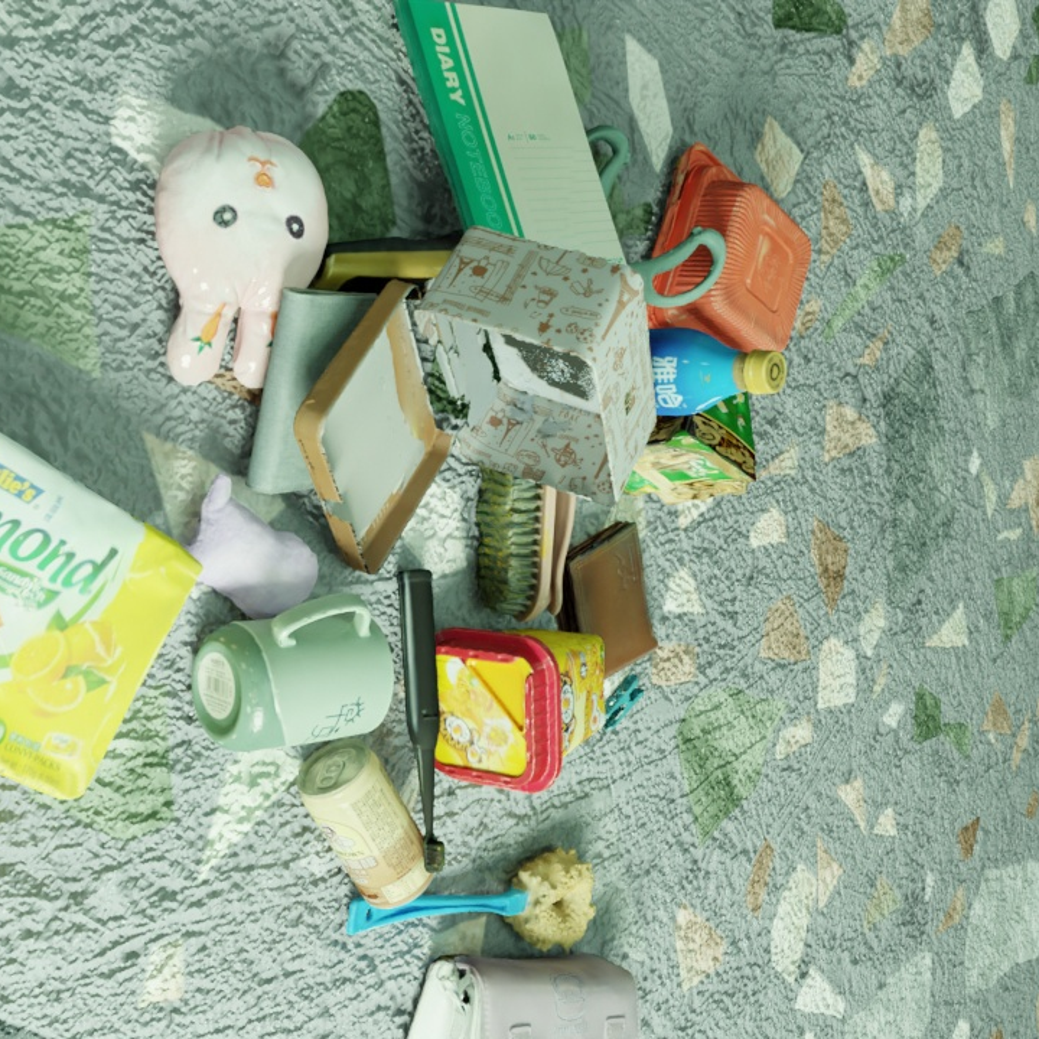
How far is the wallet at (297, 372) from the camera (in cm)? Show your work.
Edges: (330, 290), (263, 494)
Real span: about 13.9 cm
Span in the image = sqrt((330 - 263)^2 + (494 - 290)^2) = 215 px
Focal length: about 1320 px
Depth = focal length * real span / span in the image = 1320 * 13.9 / 215 = 85.3 cm
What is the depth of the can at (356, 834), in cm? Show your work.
Edges: (320, 747), (412, 901)
Real span: about 12.4 cm
Span in the image = sqrt((412 - 320)^2 + (901 - 747)^2) = 179 px
Depth = focal length * real span / span in the image = 1320 * 12.4 / 179 = 91.4 cm
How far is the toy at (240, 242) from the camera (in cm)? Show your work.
Edges: (247, 126), (247, 387)
Real span: about 16.1 cm
Span in the image = 387 - 126 = 261 px
Depth = focal length * real span / span in the image = 1320 * 16.1 / 261 = 81.4 cm
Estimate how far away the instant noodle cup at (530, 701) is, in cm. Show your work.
Edges: (438, 708), (606, 708)
Real span: about 12.6 cm
Span in the image = 606 - 438 = 168 px
Depth = focal length * real span / span in the image = 1320 * 12.6 / 168 = 99.0 cm
